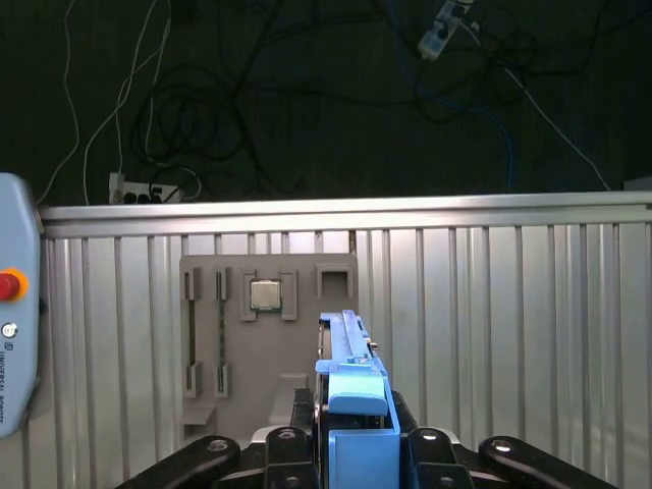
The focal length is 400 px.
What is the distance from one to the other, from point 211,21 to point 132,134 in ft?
1.481

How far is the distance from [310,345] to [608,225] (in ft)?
1.270

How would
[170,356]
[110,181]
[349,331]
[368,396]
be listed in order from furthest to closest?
[110,181], [170,356], [349,331], [368,396]

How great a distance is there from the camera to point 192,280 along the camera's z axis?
17.59 inches

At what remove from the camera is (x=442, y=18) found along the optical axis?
50.91 inches

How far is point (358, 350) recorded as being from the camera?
0.164 m

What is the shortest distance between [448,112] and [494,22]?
1.070ft

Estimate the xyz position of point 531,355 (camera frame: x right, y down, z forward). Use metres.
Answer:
(0.247, 0.127, 0.482)

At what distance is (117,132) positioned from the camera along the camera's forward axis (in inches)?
51.98

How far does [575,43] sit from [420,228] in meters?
1.259

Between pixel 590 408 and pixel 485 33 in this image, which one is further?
pixel 485 33

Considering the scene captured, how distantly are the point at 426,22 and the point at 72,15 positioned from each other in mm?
1171

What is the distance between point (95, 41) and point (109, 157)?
15.45 inches

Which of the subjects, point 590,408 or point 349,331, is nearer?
point 349,331

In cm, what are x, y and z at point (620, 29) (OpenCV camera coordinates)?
(96.0, -72.0, 130.0)

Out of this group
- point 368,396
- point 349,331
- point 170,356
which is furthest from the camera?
point 170,356

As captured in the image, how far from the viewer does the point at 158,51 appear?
1316mm

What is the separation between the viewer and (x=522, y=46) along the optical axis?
4.260ft

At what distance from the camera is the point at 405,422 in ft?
0.407

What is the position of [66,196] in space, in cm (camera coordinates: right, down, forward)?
(-86.1, -17.8, 132.3)

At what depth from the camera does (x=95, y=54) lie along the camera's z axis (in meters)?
1.325

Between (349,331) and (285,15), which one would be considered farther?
(285,15)

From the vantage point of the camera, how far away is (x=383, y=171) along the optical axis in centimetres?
130.8
